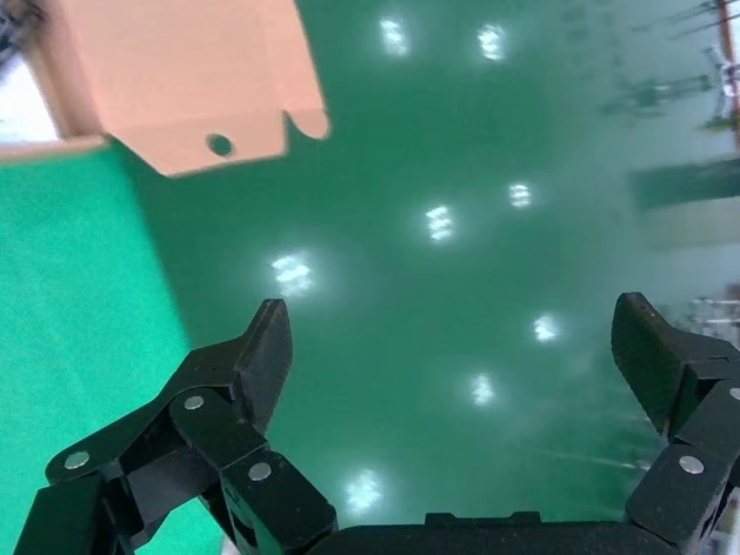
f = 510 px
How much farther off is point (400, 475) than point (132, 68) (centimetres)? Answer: 27.0 centimetres
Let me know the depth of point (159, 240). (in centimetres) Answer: 51.3 centimetres
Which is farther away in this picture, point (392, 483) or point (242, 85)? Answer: point (392, 483)
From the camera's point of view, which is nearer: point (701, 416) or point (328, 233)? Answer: point (701, 416)
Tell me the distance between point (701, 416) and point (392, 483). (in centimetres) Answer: 67.6 centimetres
